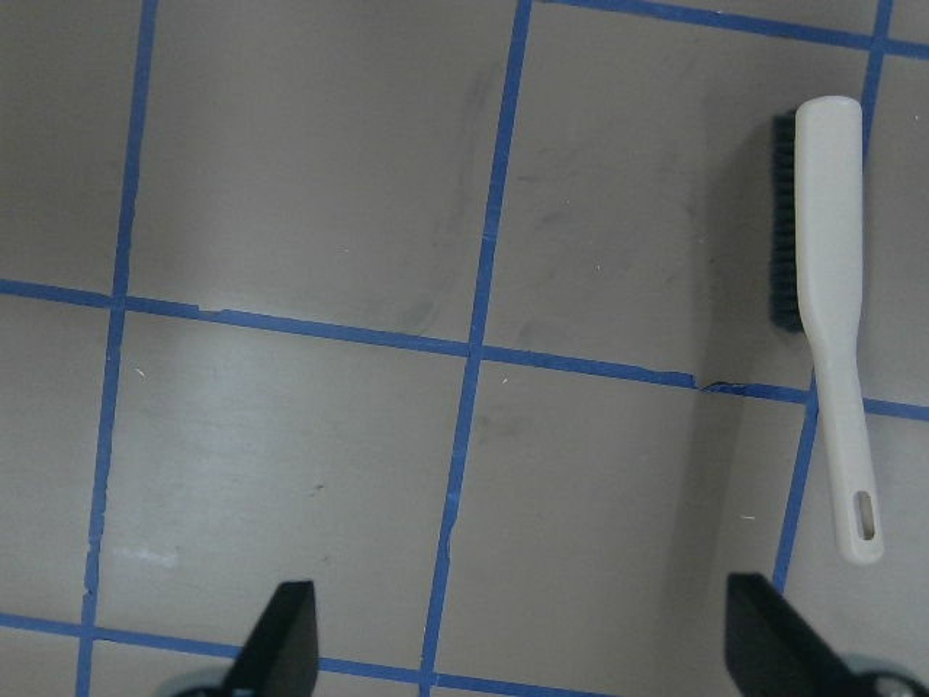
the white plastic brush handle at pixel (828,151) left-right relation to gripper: right
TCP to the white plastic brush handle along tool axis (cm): 25.6
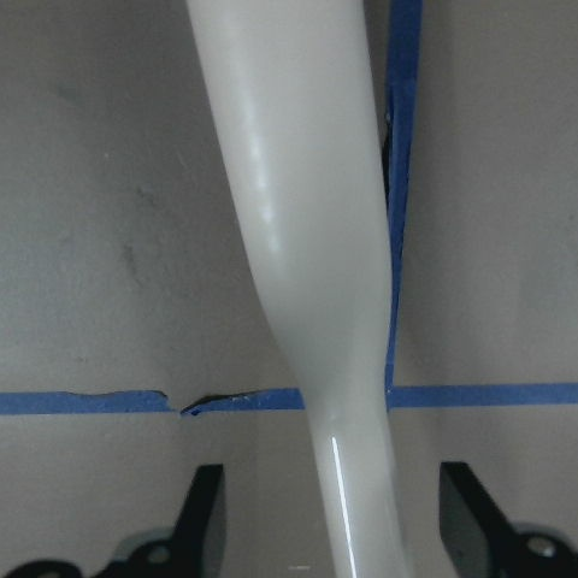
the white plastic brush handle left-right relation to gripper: left
